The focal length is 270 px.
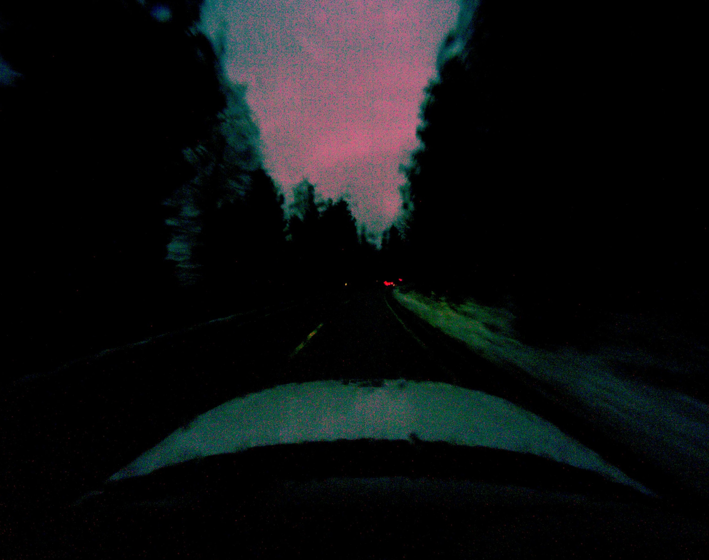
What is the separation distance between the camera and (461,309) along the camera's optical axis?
11.5m

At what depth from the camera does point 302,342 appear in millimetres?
6451

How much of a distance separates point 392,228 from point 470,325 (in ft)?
102

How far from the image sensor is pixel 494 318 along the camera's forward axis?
28.8 feet

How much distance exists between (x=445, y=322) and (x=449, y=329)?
1.97 m

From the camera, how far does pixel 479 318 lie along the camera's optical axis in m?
9.48

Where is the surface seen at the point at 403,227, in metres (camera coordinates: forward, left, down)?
(37.98, -6.24, -7.24)

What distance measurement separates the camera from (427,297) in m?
17.6

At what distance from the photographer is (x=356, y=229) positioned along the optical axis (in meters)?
78.4

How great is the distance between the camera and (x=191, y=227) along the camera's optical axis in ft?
52.3

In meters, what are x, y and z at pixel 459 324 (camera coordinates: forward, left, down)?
(8.82, -3.34, 1.52)

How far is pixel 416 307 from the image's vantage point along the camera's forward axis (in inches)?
560

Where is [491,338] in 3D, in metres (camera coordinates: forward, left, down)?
(6.66, -3.32, 1.50)

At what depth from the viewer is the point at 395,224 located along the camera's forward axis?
3775 cm

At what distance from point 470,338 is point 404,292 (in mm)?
21340
